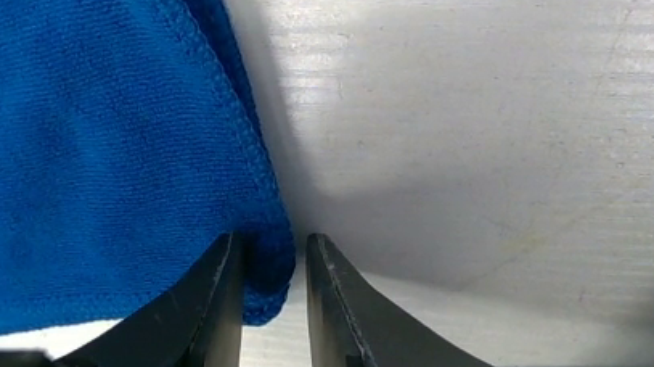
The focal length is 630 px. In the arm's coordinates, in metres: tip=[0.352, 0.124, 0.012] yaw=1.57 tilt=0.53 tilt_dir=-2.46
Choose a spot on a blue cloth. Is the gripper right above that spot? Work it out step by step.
Blue cloth: at (7, 139)
Spot straight below the gripper: (273, 248)
Error right in the image ≈ -0.073 m
Error up in the image ≈ 0.018 m
Image right, in the arm's axes = (cos(yaw), sin(yaw)) = (cos(1.57), sin(1.57)) = (0.001, 1.000)
Image up, in the arm's axes = (-sin(yaw), cos(yaw)) = (-1.000, 0.001)
Move = error right * image right + error up * image up = -0.073 * (0.001, 1.000) + 0.018 * (-1.000, 0.001) = (-0.018, -0.073) m
New position = tip + move = (0.352, 0.124) + (-0.018, -0.073) = (0.334, 0.051) m
Distance to move = sqrt((-0.018)^2 + (-0.073)^2) = 0.075 m
Lined up (within 0.02 m)? 0.075 >= 0.02, so no
